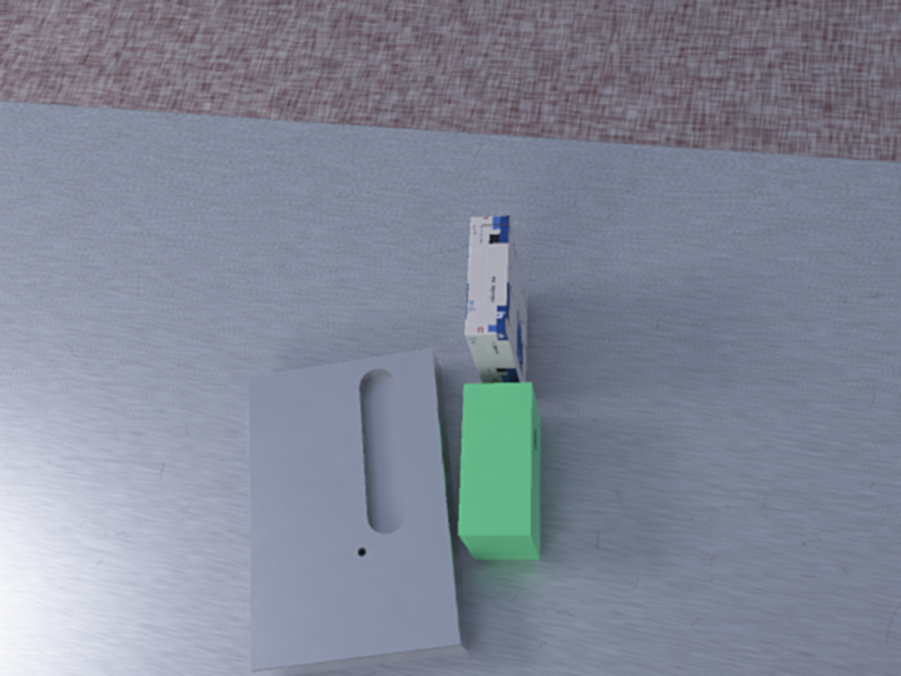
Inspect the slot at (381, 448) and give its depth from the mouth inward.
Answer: roughly 0.5 in
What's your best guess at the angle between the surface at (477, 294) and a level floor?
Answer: roughly 0°
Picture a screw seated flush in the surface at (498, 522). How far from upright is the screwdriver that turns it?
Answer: roughly 0°
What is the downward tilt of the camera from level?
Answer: roughly 64°
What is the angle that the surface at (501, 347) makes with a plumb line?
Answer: roughly 0°
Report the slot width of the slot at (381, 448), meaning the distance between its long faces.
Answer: roughly 1.0 in
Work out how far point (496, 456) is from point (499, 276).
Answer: roughly 4.2 in
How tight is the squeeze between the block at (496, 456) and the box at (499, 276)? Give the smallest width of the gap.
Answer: roughly 0.5 in
